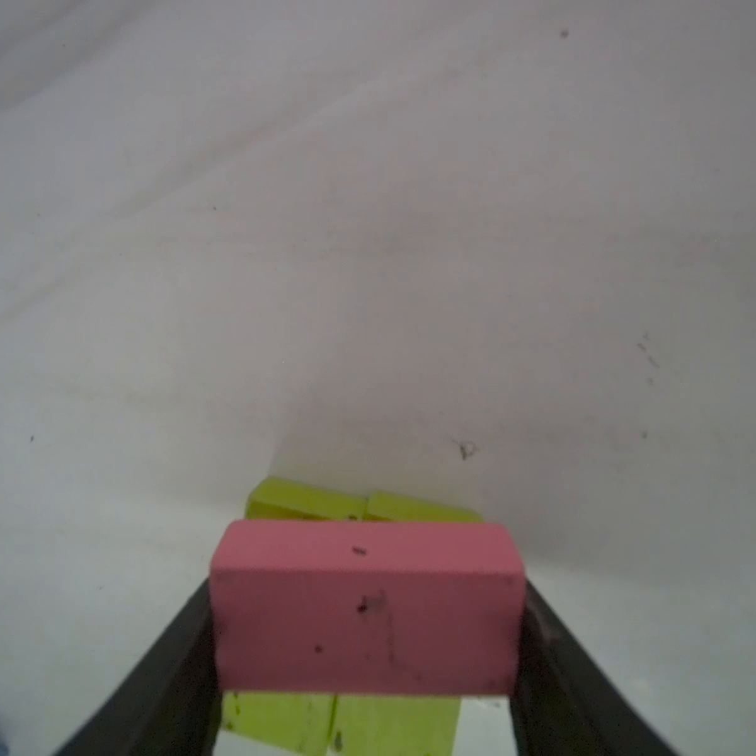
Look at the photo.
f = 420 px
<question>Measure longest side of the pink block at pixel [349, 607].
A: 1.6 cm B: 5.9 cm C: 3.0 cm</question>
<answer>B</answer>
